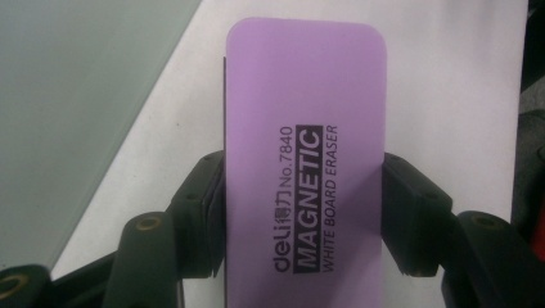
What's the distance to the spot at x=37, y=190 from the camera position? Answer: 10.8cm
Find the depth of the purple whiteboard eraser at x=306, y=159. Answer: 7.7cm
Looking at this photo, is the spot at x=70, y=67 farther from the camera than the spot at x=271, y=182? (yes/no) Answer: yes
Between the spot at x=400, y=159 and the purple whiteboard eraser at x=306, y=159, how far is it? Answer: 3.1cm
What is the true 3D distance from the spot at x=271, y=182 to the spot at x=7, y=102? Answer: 12.4cm
